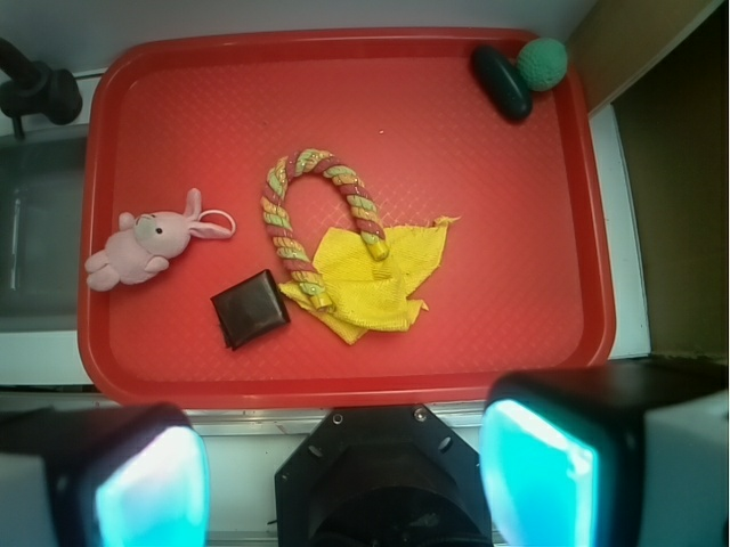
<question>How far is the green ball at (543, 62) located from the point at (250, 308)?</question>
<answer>297 millimetres</answer>
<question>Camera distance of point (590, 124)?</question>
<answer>316 millimetres</answer>
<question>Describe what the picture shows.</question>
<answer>A red tray holds a pink plush bunny, a striped candy-cane-shaped object, a yellow cloth, a dark brown wallet-like item, a dark green oblong object and a green ball, with parts of a gripper at the bottom edge.</answer>
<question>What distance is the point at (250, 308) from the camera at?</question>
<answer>274 millimetres</answer>
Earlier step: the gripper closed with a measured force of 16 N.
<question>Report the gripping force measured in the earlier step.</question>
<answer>16 N</answer>
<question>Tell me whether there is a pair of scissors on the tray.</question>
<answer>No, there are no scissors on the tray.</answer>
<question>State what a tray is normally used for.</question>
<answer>A tray is normally used for holding and carrying items.</answer>
